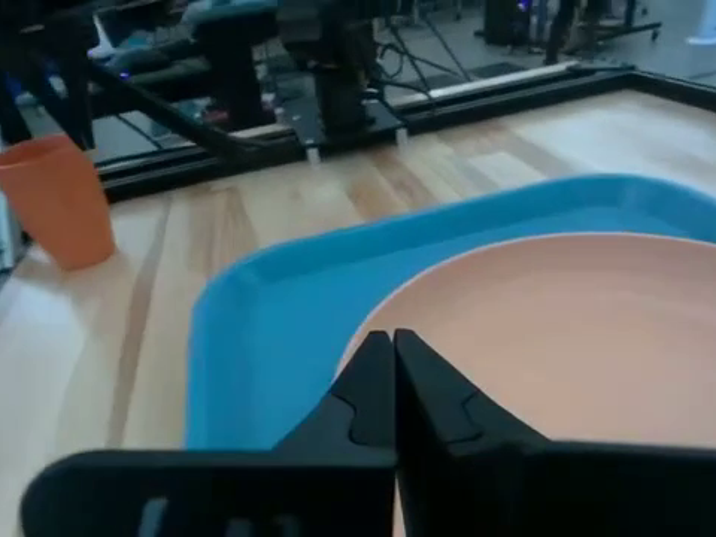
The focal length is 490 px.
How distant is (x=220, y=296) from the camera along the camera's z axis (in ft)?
1.029

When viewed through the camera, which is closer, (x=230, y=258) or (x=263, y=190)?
(x=230, y=258)

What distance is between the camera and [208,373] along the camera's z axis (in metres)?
0.252

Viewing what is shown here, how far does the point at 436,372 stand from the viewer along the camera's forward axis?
83mm

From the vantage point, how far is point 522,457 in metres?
0.045

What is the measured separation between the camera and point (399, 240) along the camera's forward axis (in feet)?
1.193

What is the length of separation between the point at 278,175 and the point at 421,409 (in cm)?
49.8

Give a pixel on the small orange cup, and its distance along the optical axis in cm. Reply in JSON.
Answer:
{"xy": [55, 200], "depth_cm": 38.2}

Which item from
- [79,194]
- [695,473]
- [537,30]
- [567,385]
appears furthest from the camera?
[537,30]

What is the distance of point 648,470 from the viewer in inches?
1.42

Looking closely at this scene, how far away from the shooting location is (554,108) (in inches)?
23.73

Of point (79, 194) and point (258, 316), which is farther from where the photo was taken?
point (79, 194)

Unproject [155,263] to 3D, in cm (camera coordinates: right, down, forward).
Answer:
(-17.5, -0.5, 41.2)

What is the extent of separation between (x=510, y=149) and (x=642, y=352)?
316 mm

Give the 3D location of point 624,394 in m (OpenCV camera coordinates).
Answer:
(0.122, 0.058, 0.227)

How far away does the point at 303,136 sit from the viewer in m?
0.563

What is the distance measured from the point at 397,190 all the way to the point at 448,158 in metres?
0.084

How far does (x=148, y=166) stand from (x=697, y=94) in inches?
24.56
